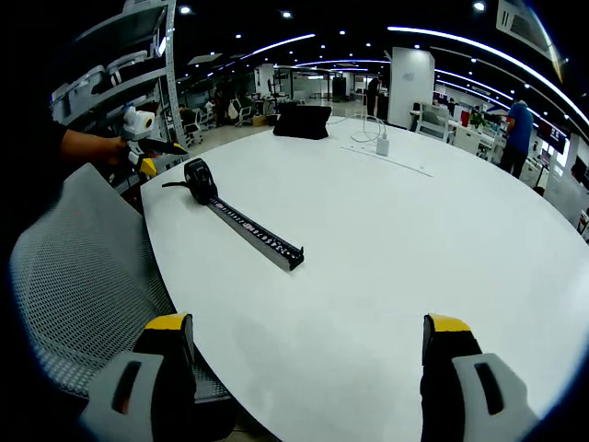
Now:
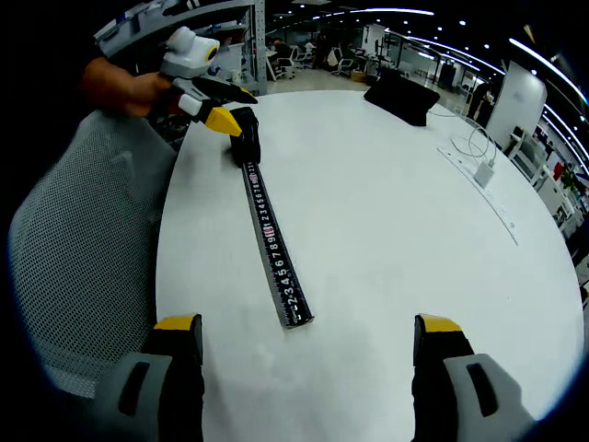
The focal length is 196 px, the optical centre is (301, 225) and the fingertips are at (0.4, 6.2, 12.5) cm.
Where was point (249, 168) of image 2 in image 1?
[213, 202]
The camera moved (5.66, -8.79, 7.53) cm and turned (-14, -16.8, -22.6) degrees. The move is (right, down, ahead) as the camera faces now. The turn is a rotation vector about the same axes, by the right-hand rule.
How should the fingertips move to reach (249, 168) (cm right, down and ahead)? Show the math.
In image 1: (213, 202)
Lens distortion: too large to triangulate
Estimated depth ≈ 27.6 cm
Right of the camera ≈ -7.8 cm
Down from the camera ≈ -8.5 cm
From the fingertips = (right, down, depth) - fingertips = (-7.8, -8.5, 27.6) - (0.4, 6.2, 12.5) = (-8.2, -14.7, 15.1) cm
Is that point where the fingertips would close? no
